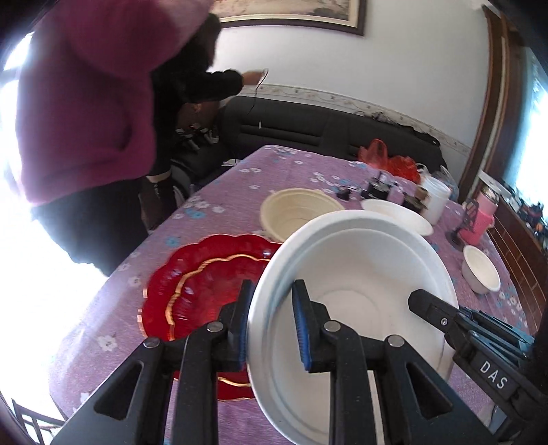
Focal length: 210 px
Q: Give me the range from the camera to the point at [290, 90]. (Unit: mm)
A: Roughly 1461 millimeters.
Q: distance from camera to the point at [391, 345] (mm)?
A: Roughly 63 millimeters.
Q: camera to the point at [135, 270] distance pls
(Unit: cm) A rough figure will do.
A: Roughly 25 centimeters.
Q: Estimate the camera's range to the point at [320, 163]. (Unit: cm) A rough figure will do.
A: Roughly 64 centimeters.
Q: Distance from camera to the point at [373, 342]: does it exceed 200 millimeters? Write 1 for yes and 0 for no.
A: 0
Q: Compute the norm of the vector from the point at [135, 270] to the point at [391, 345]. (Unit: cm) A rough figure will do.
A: Roughly 31 centimeters.
